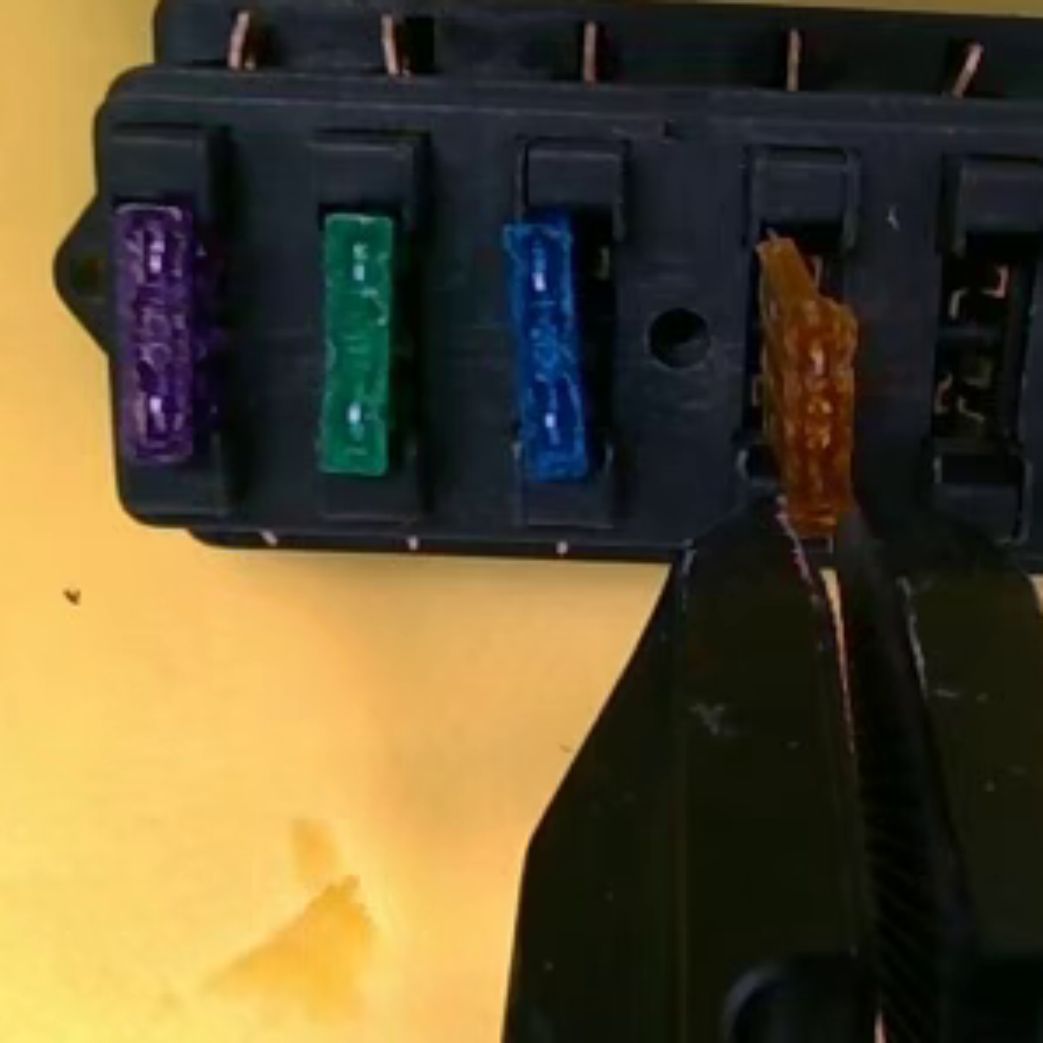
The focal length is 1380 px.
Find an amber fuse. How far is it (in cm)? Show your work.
Pixel: (810, 383)
Opposite edges: (806, 260), (813, 539)
Apparent span = √((813 − 806)² + (539 − 260)²) = 279 px
Actual span ≈ 2.2 cm
Distance = focal length × actual span ÷ apparent span = 1380 × 2.2 ÷ 279 = 10.9 cm
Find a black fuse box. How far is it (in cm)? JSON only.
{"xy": [659, 463], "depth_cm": 11.5}
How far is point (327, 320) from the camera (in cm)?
11.1
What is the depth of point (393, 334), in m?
0.109
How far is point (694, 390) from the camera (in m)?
0.113
